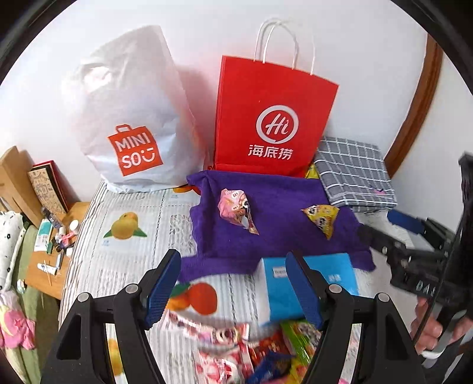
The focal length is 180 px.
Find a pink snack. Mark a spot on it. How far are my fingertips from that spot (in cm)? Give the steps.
Where the fingertips would meet: pixel (232, 252), depth ≈ 13.1 cm
Pink snack: pixel (233, 206), depth ≈ 31.3 cm
Forward = object depth - fingertip depth = 31.3 - 13.1 = 18.2 cm
Right of the fingertips ≈ 0.2 cm
Down from the fingertips ≈ -3.3 cm
Distance = √(forward² + right² + down²) = √(18.2² + 0.2² + (-3.3)²) = 18.5 cm
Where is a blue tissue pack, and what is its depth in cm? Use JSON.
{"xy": [276, 299], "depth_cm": 19.9}
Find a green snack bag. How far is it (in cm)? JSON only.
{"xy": [301, 335], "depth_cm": 17.8}
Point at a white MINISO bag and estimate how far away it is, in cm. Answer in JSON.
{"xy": [132, 119], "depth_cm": 23.3}
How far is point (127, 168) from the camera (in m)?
0.30
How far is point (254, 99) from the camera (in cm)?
27.6
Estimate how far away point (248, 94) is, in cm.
26.9
